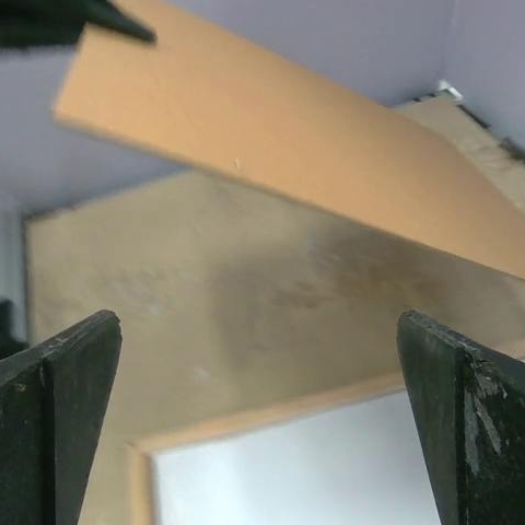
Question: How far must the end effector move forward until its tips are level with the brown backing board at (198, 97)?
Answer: ~16.9 centimeters

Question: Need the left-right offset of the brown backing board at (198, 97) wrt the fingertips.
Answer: left: 3.6 centimeters

